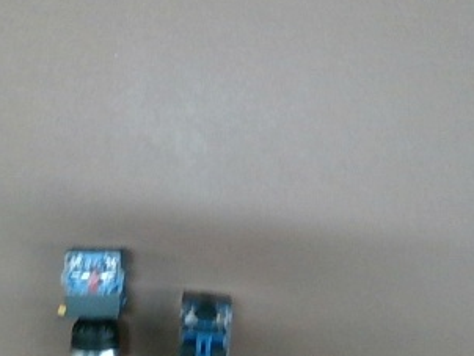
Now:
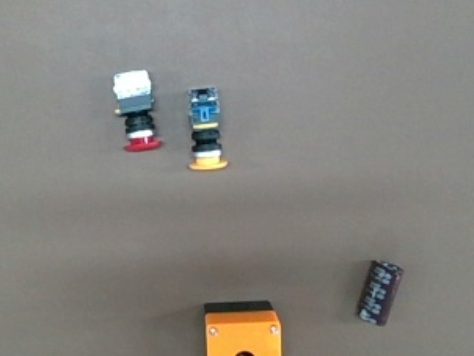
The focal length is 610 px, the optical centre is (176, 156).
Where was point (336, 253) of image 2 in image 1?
out of view
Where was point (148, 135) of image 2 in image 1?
out of view
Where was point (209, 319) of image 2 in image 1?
out of view
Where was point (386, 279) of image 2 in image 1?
out of view
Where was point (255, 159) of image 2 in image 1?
out of view
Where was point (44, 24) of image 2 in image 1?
out of view
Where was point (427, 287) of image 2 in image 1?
out of view
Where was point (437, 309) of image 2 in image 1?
out of view
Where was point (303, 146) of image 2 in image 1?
out of view
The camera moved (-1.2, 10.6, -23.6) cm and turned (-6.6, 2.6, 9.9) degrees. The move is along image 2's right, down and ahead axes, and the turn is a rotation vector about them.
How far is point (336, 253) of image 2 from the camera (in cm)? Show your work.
Match in image 1: out of view, so can't triangulate
Estimated depth: about 63.9 cm
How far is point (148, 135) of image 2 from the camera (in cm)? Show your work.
Match in image 1: out of view, so can't triangulate
Estimated depth: about 59.8 cm
